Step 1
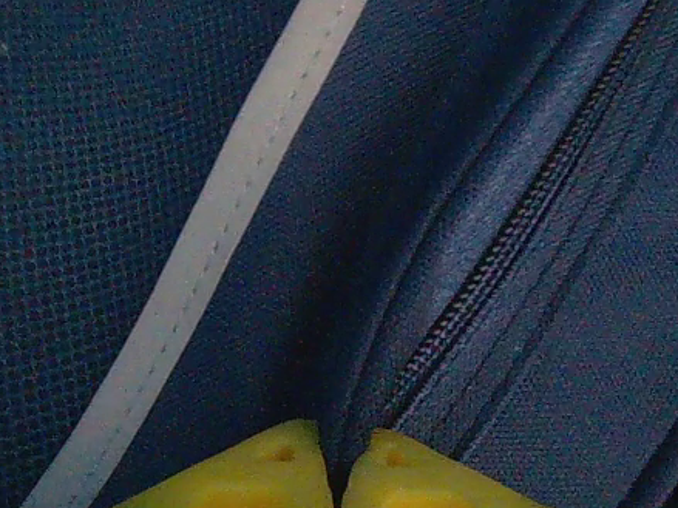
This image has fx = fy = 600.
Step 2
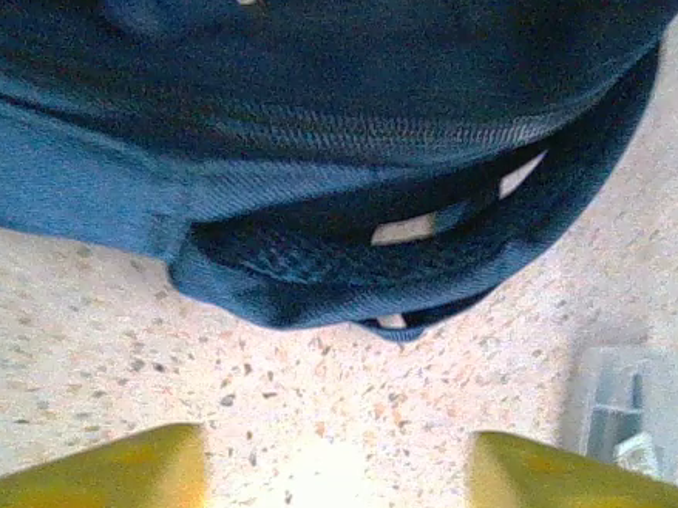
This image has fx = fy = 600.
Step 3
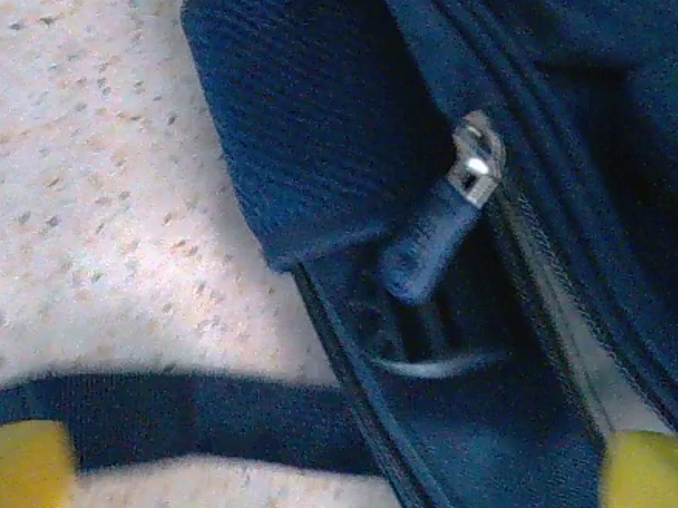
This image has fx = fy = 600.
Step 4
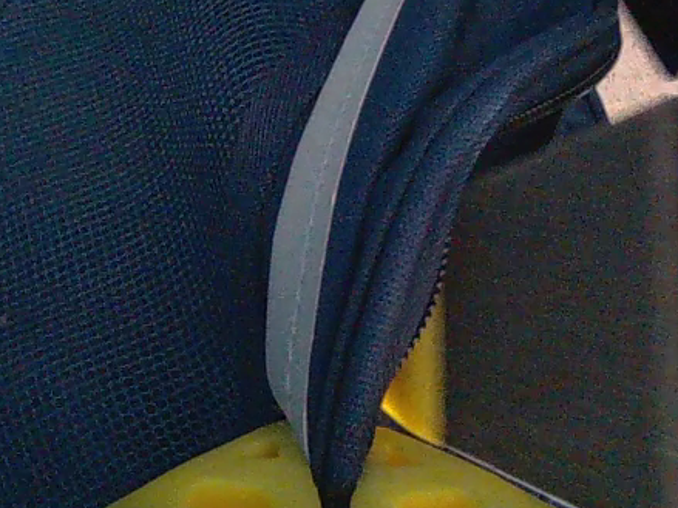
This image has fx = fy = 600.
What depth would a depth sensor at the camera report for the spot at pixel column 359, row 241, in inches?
3.3
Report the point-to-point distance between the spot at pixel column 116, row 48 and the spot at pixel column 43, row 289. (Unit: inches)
2.5
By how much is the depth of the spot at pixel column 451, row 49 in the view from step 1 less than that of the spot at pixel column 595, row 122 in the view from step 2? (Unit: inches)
1.6
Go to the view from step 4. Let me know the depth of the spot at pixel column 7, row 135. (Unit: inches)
5.4
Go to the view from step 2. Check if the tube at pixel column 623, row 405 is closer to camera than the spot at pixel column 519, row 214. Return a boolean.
false
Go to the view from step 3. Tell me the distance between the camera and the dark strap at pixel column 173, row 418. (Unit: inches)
6.6
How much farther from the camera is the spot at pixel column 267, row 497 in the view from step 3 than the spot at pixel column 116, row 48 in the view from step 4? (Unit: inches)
1.1
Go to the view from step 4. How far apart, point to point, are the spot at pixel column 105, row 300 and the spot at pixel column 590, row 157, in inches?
3.8
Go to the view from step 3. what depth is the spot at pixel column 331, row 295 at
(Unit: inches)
6.0
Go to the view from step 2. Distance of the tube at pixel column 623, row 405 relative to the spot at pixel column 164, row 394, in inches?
6.6
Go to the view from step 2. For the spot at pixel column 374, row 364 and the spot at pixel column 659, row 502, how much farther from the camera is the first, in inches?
4.5
